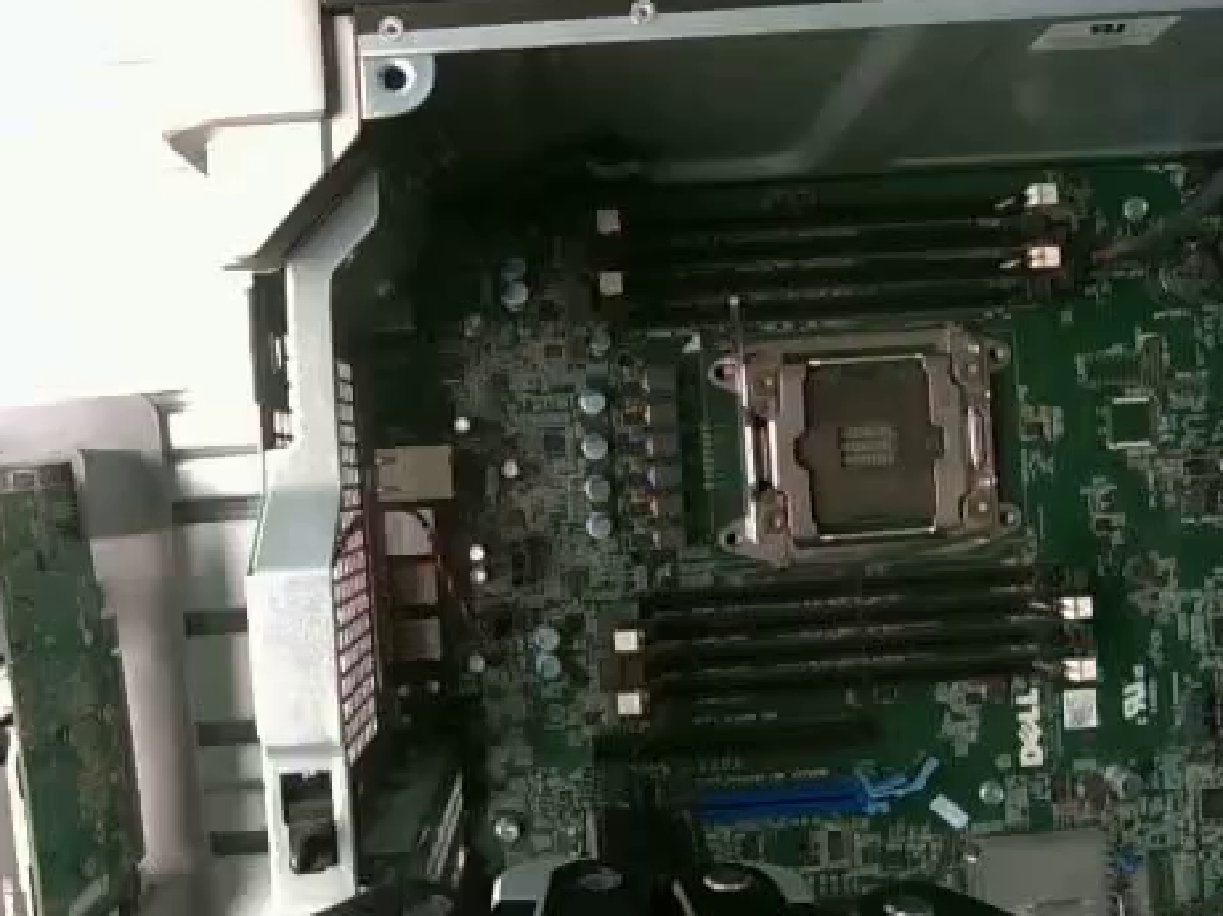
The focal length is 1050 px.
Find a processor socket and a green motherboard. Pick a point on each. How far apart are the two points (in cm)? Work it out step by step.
Processor socket: pixel (866, 423), depth: about 35.3 cm
Green motherboard: pixel (996, 673), depth: about 35.3 cm
Offset across the image: about 9.6 cm
Depth offset = 35.3 - 35.3 = 0.0 cm
Distance = sqrt(offset across the image^2 + depth offset^2) = sqrt(9.6^2 + 0.0^2) = 9.6 cm
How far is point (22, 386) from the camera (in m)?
0.37
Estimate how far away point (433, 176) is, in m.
0.32
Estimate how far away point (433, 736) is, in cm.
34.6
